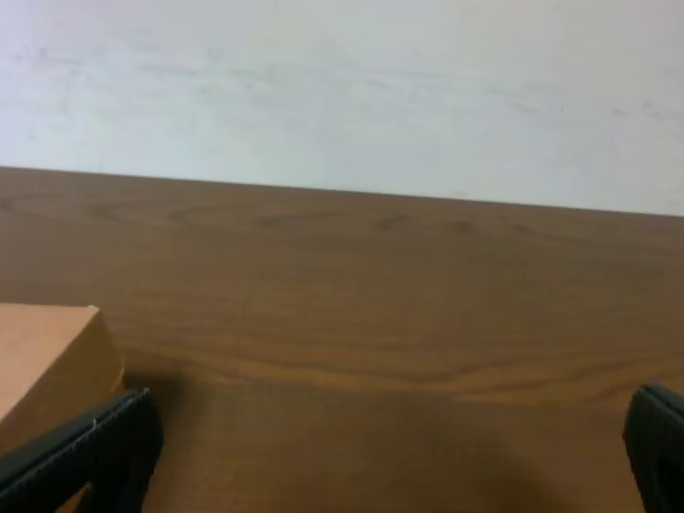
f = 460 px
Prompt: how far to the box at (x=22, y=358) from the fingertips
In centimetres, please.
Response: About 17 cm from the box at (x=22, y=358).

